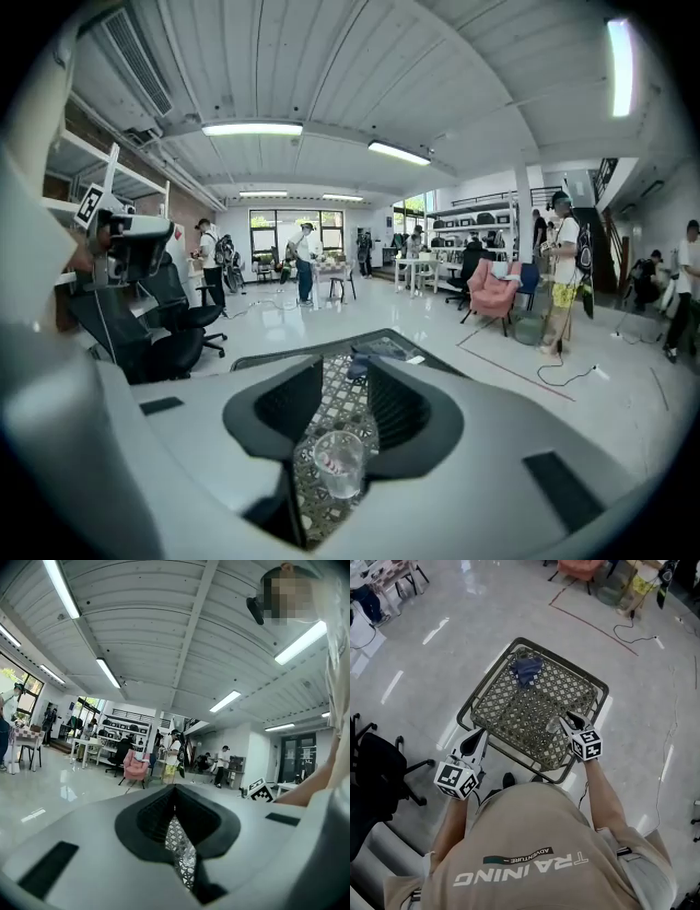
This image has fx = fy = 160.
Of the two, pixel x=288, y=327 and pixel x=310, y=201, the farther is pixel x=310, y=201.
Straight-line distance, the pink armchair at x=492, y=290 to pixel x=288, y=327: 2.96 m.
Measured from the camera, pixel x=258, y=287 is 4.68 m away.
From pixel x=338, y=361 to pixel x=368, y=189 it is 4.79 m.
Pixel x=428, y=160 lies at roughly 2.33 m from the camera.
